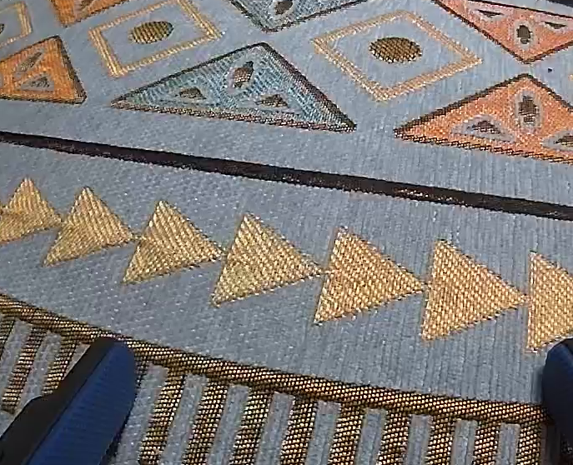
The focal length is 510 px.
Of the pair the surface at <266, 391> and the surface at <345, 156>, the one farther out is the surface at <345, 156>.
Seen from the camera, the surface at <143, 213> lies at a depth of 0.147m.
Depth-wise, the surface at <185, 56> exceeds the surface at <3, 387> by 0.067m.
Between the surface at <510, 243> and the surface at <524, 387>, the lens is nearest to the surface at <524, 387>.
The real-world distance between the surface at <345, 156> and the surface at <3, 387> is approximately 0.120m.
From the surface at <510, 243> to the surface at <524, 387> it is 0.041m.
